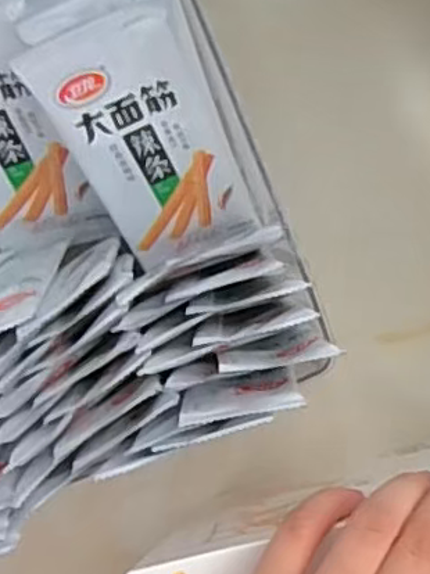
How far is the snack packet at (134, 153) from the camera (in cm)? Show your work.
Edges: (84, 26), (201, 241)
Physical span ~ 13.1 cm
Span in pixels = sqrt((201 - 84)**2 + (241 - 26)**2) = 245 px
Focal length ~ 790 px
Depth = focal length * physical span / span in pixels = 790 * 13.1 / 245 = 42.2 cm
